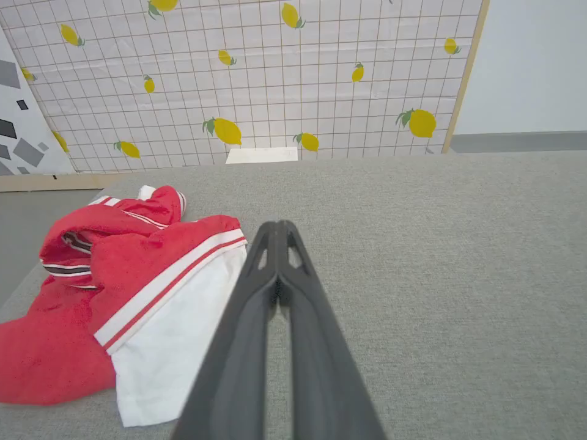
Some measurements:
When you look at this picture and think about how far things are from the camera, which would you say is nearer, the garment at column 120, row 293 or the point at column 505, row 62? the garment at column 120, row 293
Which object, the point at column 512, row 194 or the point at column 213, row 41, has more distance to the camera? the point at column 213, row 41
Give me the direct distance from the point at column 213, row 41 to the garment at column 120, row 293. 0.765 metres
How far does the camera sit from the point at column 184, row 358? 0.190 metres
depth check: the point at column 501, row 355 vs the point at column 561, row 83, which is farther the point at column 561, row 83
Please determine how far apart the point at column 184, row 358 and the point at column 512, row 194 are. 0.376 metres
